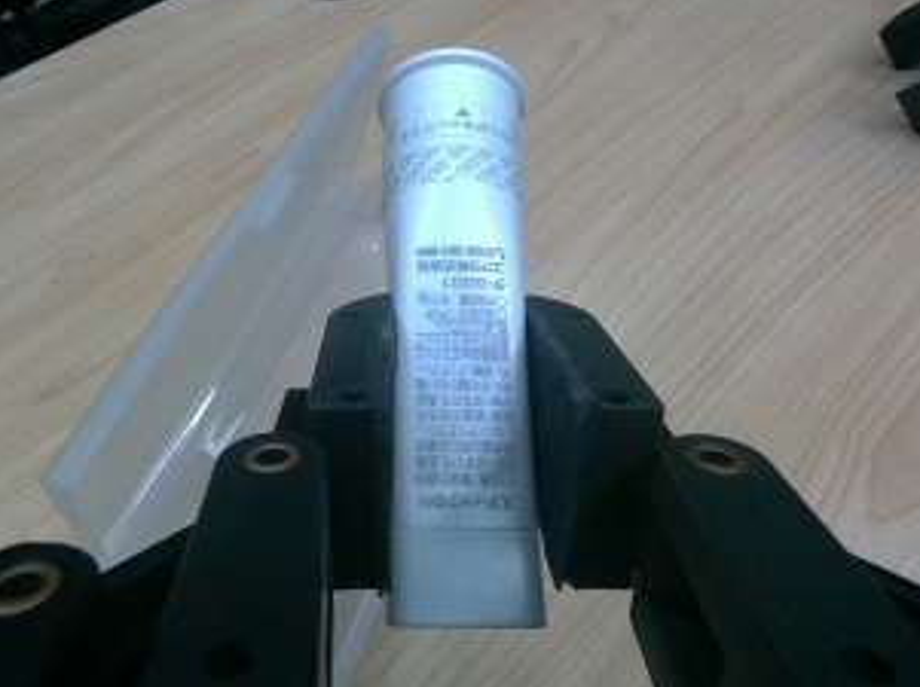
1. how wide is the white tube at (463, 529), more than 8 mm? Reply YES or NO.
YES
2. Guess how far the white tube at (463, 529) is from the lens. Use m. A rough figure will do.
0.09 m
